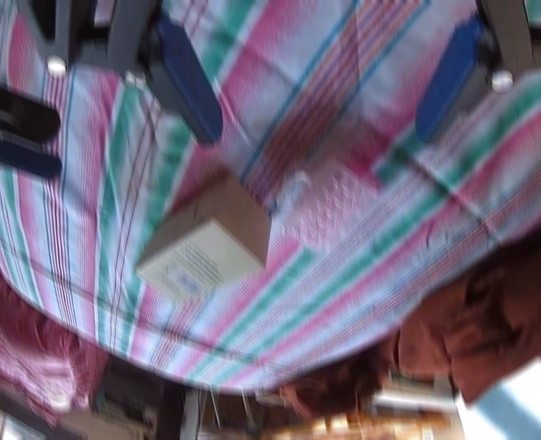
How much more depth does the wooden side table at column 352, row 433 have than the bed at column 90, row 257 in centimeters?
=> 42.1 centimetres
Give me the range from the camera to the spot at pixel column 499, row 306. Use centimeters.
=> 19.3 centimetres
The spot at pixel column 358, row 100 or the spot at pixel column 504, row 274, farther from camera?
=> the spot at pixel column 504, row 274
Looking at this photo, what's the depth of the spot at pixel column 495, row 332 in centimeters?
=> 18.9 centimetres
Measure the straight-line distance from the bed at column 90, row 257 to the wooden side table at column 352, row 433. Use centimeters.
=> 84.2 centimetres
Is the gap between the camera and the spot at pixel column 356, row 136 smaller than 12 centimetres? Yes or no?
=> no
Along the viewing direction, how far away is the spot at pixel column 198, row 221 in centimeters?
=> 19.2 centimetres
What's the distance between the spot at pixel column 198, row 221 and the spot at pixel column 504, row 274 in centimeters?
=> 25.4 centimetres
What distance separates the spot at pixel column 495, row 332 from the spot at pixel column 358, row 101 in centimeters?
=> 21.4 centimetres
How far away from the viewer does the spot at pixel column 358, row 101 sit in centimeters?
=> 17.0 centimetres
